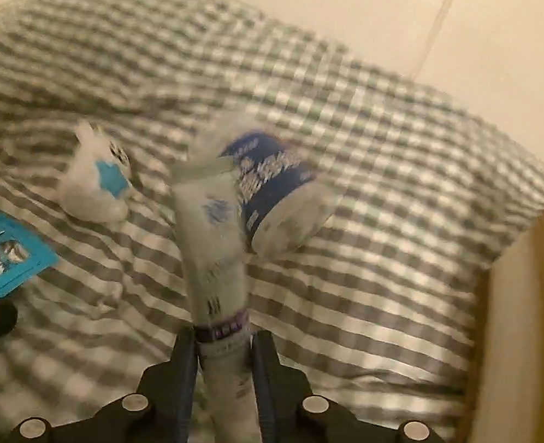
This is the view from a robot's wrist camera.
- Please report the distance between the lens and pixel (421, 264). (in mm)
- That's 218mm.
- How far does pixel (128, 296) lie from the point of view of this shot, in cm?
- Close to 17.2cm.
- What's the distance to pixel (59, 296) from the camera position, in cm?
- 14.7cm from the camera.
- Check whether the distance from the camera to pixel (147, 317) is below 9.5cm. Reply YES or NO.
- NO
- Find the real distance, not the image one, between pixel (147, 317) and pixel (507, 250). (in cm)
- It comes to 23.5cm.
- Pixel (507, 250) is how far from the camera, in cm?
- 19.2cm from the camera.
